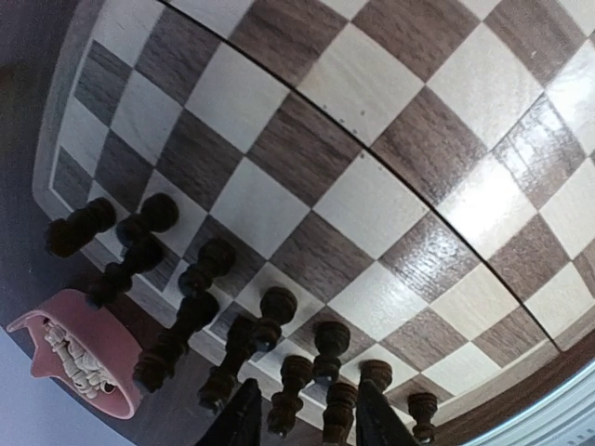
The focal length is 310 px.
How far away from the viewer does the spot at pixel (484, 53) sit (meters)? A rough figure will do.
approx. 0.08 m
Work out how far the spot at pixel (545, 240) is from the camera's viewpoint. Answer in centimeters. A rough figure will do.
approx. 10 cm
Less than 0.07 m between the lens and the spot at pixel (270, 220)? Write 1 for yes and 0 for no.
0
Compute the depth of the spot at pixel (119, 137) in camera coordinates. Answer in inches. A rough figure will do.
approx. 5 in
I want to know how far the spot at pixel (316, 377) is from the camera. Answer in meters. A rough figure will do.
approx. 0.12 m
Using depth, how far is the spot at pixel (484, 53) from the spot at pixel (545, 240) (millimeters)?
approx. 71 mm
